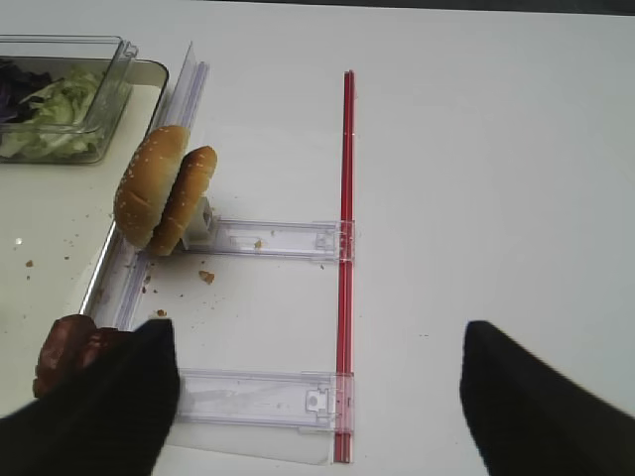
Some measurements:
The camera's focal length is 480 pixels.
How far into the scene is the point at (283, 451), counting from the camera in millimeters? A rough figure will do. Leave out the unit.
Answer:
308
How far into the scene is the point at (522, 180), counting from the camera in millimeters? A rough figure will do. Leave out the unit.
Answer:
447
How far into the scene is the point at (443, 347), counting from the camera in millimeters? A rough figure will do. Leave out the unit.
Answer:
351
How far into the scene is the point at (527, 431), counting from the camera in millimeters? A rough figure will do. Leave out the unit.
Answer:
86
